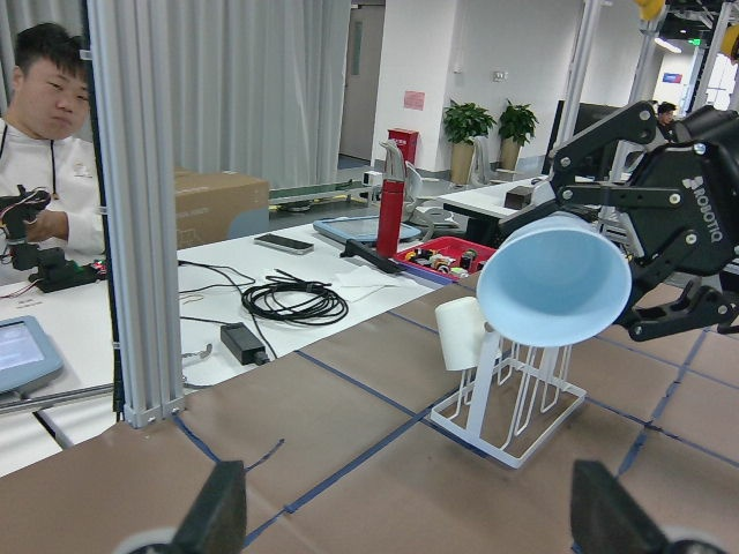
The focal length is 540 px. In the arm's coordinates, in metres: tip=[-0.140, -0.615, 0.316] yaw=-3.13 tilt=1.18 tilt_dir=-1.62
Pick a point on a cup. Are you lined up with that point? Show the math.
Cup: pixel (555, 283)
Going straight down, the gripper lands: below the picture
Error right in the picture ≈ 0.120 m
Error up in the picture ≈ 0.211 m
Picture right, in the arm's axes = (cos(yaw), sin(yaw)) = (cos(-3.13), sin(-3.13)) = (-1.000, -0.012)
Picture up, in the arm's axes = (-sin(yaw), cos(yaw)) = (0.012, -1.000)
Move = error right × picture right + error up × picture up = 0.120 × (-1.000, -0.012) + 0.211 × (0.012, -1.000) = (-0.117, -0.212) m
Target = tip + move = (-0.140, -0.615) + (-0.117, -0.212) = (-0.257, -0.827) m
Length of the move = √((-0.117)² + (-0.212)²) = 0.242 m
Lined up (within 0.02 m)? 0.242 ≥ 0.02, so no
